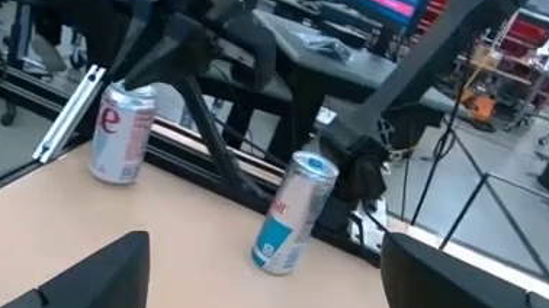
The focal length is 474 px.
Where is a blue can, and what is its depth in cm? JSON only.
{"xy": [294, 211], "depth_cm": 52.1}
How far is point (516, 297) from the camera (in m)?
0.07
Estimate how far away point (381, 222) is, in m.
0.71
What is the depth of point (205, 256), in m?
0.55
